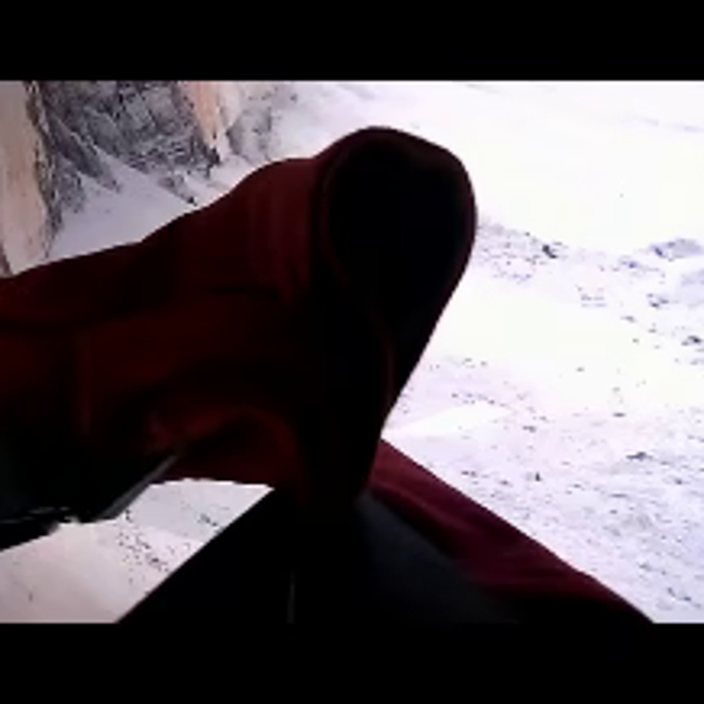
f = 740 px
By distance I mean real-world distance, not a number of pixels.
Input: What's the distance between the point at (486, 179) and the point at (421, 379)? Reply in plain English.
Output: The distance is about 0.116 m.
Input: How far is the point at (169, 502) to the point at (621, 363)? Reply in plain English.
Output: About 0.306 m.
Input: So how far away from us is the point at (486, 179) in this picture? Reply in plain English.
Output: Roughly 0.407 m.
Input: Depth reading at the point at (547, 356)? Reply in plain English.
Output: Somewhere near 0.409 m.
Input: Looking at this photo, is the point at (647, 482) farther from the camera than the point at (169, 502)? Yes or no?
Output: No
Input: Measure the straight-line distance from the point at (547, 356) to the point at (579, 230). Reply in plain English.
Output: Estimated: 0.068 m.
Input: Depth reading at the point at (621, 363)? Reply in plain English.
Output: Somewhere near 0.397 m.
